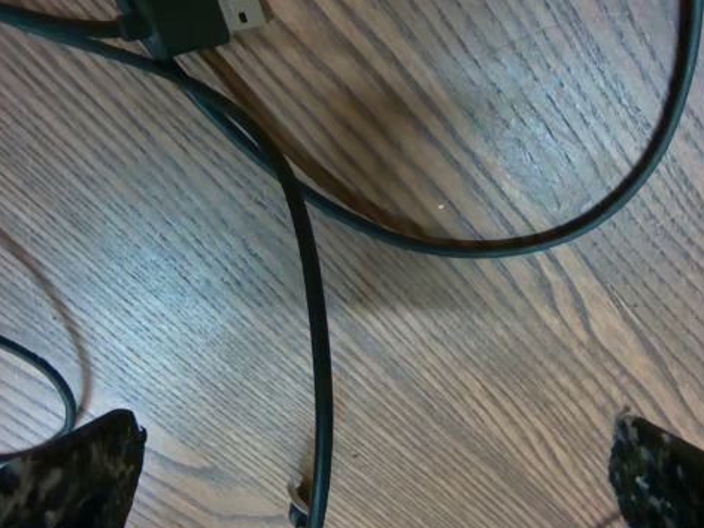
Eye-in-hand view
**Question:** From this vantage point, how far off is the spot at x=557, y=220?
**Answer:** About 15.2 cm.

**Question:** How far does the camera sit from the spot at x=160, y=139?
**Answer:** About 14.8 cm.

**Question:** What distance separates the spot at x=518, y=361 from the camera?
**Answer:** About 17.5 cm.

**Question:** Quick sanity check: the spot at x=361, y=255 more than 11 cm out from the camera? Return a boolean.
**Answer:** True

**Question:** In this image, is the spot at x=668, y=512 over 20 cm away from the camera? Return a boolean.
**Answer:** False

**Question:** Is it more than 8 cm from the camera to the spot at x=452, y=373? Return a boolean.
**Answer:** True

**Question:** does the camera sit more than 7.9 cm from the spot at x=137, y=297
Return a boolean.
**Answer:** True

